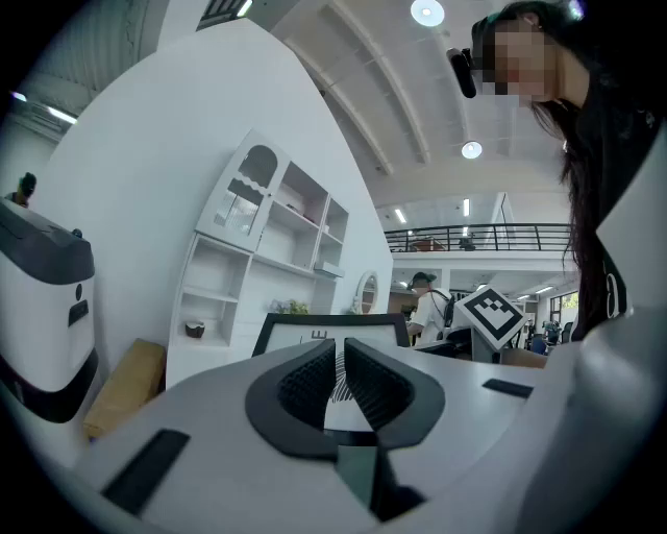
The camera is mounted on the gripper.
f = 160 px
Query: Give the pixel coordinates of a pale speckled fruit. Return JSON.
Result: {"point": null}
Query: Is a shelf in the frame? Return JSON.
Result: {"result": true}
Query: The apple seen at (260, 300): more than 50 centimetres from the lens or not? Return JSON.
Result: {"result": null}
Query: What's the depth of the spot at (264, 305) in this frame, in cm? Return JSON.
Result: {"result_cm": 106.5}
